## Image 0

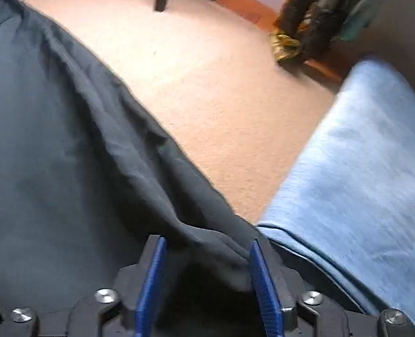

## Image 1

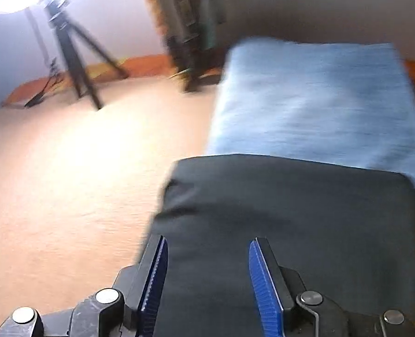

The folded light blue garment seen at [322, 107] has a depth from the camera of 285mm.
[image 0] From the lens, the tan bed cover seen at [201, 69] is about 275mm away.
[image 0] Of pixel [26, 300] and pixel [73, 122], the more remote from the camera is pixel [73, 122].
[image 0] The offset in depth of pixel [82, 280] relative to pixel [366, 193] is -41mm.
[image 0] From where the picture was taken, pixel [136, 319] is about 69mm away.
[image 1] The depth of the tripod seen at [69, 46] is 398mm.
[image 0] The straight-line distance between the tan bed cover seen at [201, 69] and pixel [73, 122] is 141mm.
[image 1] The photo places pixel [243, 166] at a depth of 241mm.
